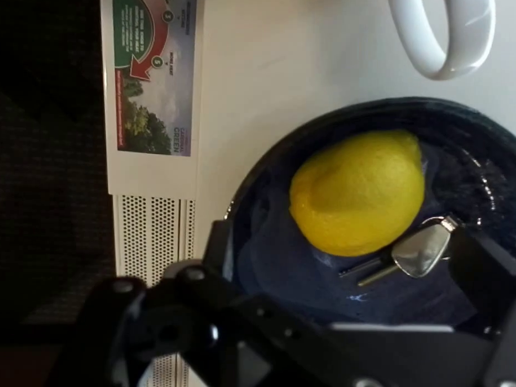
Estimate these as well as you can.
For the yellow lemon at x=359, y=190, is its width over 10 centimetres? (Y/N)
N

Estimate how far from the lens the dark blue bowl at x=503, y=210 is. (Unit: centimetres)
around 23.1 centimetres

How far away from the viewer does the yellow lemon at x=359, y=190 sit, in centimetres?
around 18.6 centimetres

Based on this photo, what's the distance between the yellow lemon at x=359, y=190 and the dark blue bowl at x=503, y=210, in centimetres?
around 10.3 centimetres

